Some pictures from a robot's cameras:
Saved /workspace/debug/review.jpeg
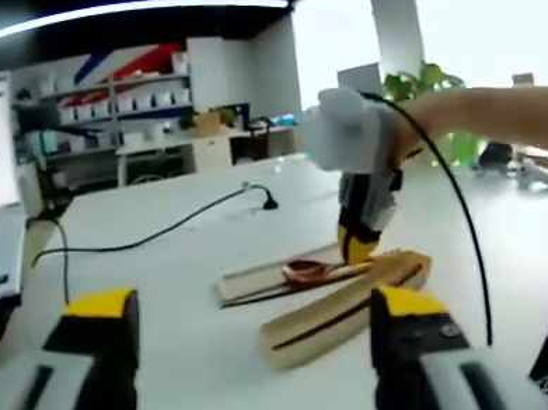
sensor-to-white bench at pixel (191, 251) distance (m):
0.50
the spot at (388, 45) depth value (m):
2.52
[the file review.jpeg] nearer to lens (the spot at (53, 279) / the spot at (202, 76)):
spot at (53, 279)
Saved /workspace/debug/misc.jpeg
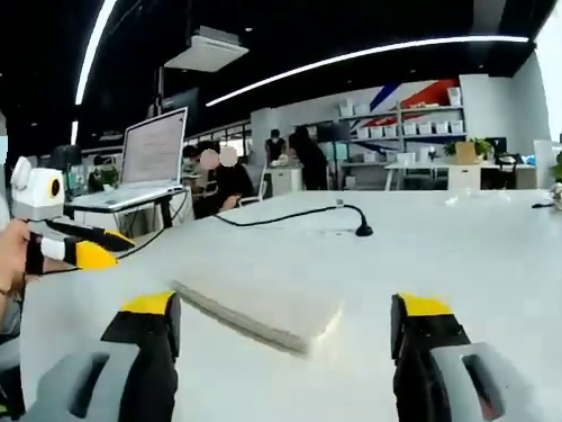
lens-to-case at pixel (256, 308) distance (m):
0.21
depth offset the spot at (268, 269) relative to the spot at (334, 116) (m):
-4.56
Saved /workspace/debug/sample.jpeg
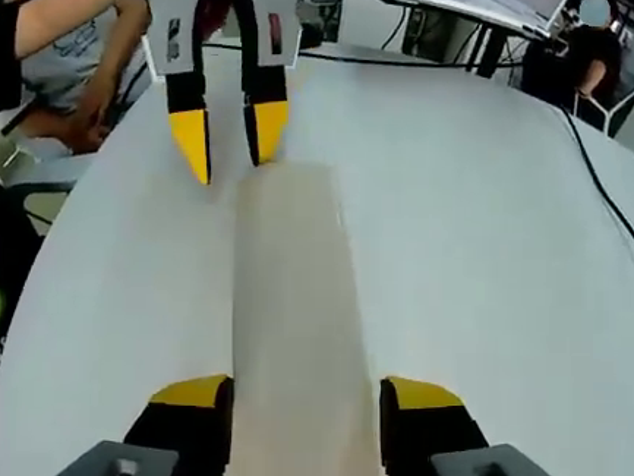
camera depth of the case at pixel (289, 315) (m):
0.16
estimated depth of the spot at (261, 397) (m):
0.14
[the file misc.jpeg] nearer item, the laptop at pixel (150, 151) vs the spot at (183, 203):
laptop at pixel (150, 151)
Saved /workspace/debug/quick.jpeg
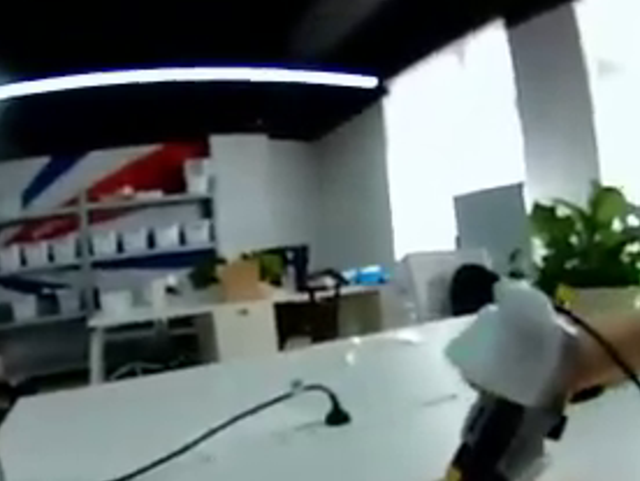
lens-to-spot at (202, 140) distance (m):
5.22
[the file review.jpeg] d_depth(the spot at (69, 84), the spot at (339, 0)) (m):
0.83
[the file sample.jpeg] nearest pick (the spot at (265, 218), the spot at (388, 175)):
spot at (265, 218)
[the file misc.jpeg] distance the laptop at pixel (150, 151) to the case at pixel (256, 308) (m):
0.69
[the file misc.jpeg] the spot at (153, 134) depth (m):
0.68
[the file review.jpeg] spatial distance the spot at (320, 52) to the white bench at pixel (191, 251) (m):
3.83
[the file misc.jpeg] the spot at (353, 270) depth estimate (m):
0.33
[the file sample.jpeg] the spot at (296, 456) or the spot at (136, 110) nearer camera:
spot at (296, 456)
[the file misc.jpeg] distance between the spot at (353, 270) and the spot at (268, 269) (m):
0.13
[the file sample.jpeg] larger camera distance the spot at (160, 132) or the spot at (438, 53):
spot at (438, 53)
